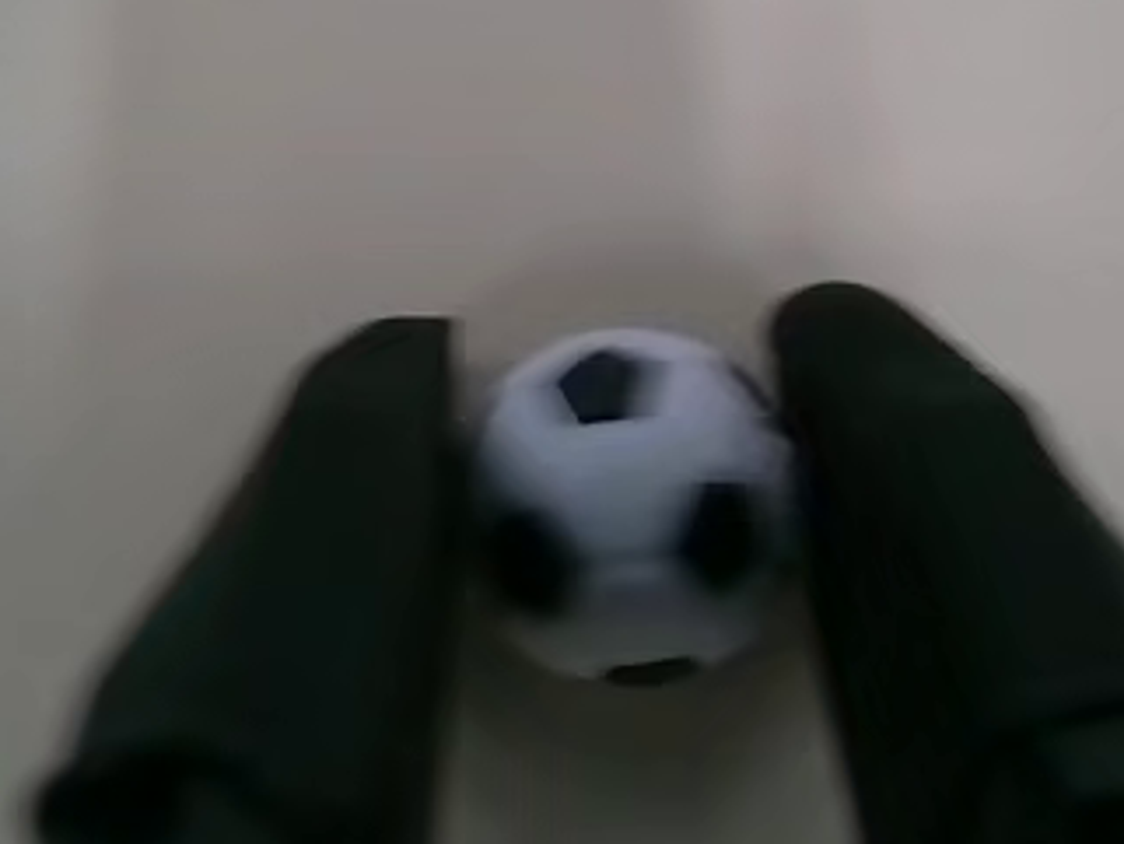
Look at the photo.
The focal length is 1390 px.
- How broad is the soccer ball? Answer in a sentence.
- The soccer ball is approximately 19 mm in width.
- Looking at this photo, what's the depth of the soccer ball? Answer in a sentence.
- The soccer ball appears at a camera distance of 80 mm.
